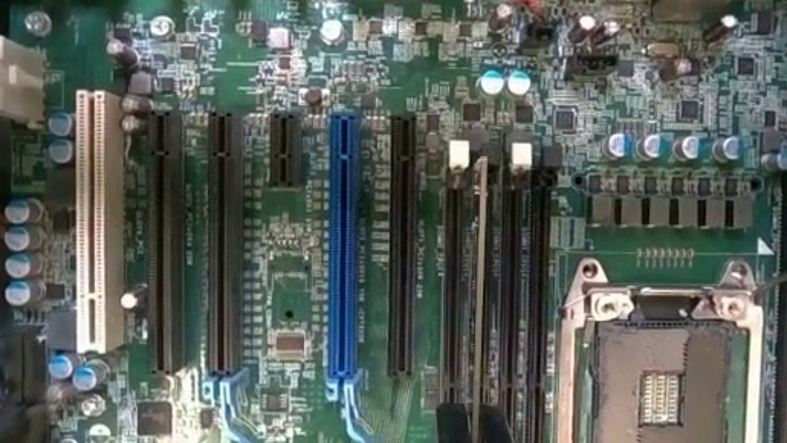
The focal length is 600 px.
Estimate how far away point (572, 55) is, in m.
0.208
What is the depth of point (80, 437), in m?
0.211
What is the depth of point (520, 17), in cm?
21.3
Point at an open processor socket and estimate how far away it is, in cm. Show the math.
Location: (660, 393)
Opposite edges: (557, 380), (762, 382)
Size in the image = sqrt((762 - 557)^2 + (382 - 380)^2) = 205 px
Physical size: about 7.8 cm
Distance = focal length * physical size / size in the image = 600 * 7.8 / 205 = 22.8 cm
